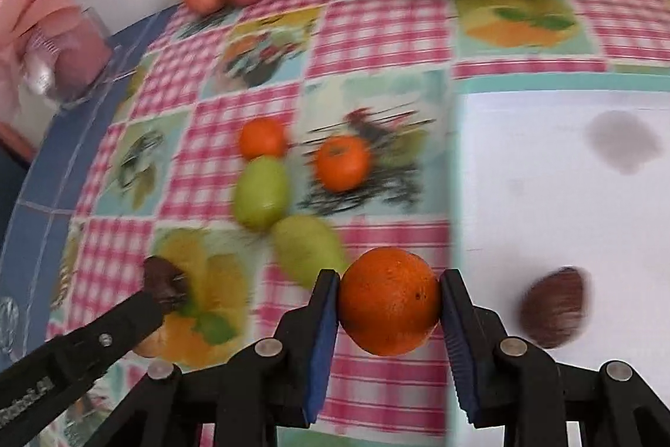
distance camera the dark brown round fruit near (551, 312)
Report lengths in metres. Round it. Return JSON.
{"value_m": 0.14}
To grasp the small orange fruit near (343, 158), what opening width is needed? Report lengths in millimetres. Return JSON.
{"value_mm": 34}
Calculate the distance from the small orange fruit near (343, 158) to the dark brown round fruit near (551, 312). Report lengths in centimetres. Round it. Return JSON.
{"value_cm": 14}
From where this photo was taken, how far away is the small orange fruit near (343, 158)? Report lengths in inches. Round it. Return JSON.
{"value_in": 8}
